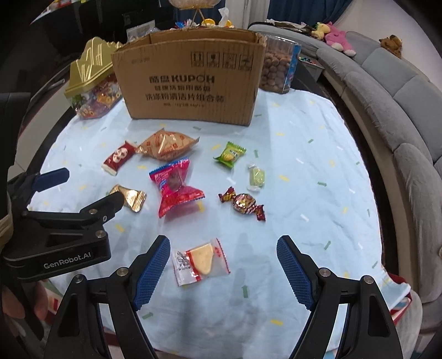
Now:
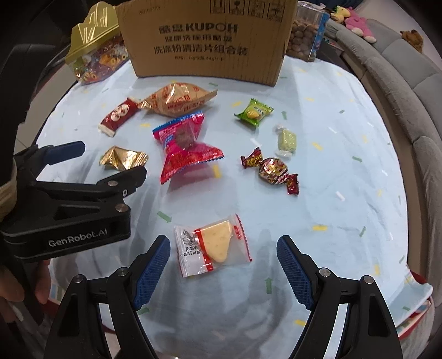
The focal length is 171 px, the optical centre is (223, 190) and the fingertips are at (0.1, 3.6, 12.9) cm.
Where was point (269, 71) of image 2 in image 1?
[243, 114]
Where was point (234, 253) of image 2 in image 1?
[216, 268]
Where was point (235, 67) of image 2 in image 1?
[215, 112]
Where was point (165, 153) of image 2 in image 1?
[161, 194]
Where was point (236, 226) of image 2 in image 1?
[217, 247]
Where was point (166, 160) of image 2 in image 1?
[162, 200]
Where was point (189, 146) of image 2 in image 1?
[179, 189]
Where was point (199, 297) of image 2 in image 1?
[191, 301]
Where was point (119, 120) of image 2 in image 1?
[120, 161]
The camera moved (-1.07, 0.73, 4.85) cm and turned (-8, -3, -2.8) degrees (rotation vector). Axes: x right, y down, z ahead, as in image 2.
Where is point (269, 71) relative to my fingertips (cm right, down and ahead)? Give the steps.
Match in image 1: (243, 114)
Lens distortion: too large to triangulate
Depth by eye: about 18.6 cm
Right of the camera: about 6.3 cm
Down from the camera: about -16.2 cm
From the fingertips = (right, down, depth) - fingertips = (6.3, -16.2, 18.6) - (0.1, 3.6, 12.9) = (6.2, -19.8, 5.7) cm
If I closed now, would that point be between the fingertips? no
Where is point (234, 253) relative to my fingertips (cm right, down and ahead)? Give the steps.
Match in image 1: (216, 268)
Lens distortion: too large to triangulate
Depth by eye: about 13.1 cm
Right of the camera: about 0.9 cm
Down from the camera: about 5.2 cm
From the fingertips = (right, down, depth) - fingertips = (0.9, 5.2, 13.1) - (0.1, 3.6, 12.9) = (0.8, 1.6, 0.2) cm
If I closed now, would that point be between the fingertips? maybe
